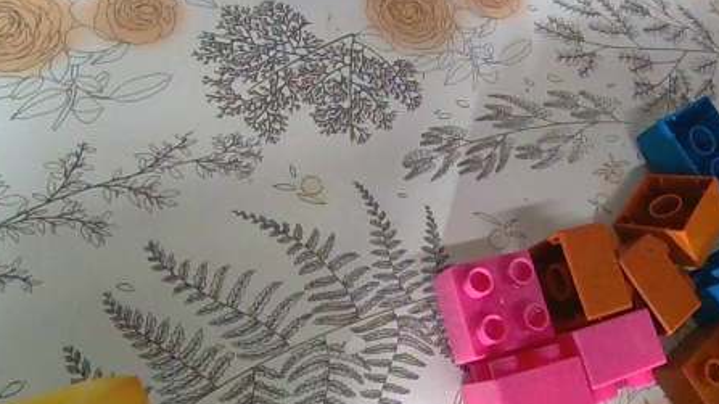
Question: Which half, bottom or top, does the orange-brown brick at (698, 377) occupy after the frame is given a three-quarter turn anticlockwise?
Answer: Bottom

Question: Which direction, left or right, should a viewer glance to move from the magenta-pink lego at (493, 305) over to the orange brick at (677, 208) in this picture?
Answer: Right

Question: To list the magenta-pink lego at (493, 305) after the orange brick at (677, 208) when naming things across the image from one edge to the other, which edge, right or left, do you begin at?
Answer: Right

